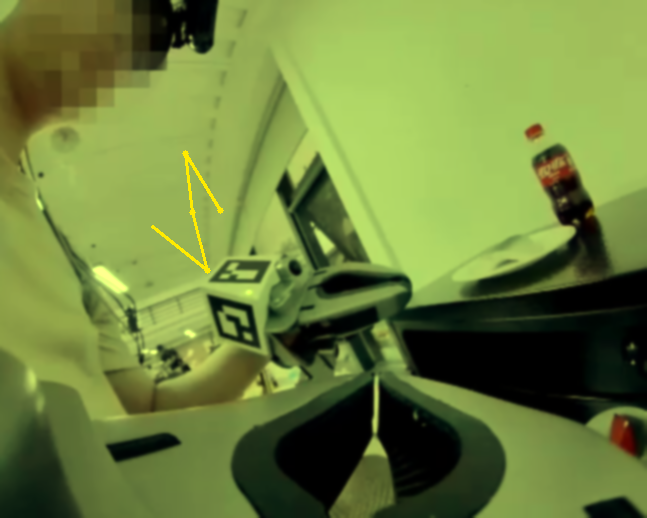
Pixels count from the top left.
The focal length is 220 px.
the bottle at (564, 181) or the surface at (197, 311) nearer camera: the bottle at (564, 181)
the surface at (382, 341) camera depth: 61.2 inches
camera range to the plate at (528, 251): 6.5 inches
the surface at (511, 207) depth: 15.6 inches
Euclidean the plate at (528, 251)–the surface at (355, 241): 47.5 inches
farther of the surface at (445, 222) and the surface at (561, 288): the surface at (445, 222)
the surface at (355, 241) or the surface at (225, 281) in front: the surface at (225, 281)
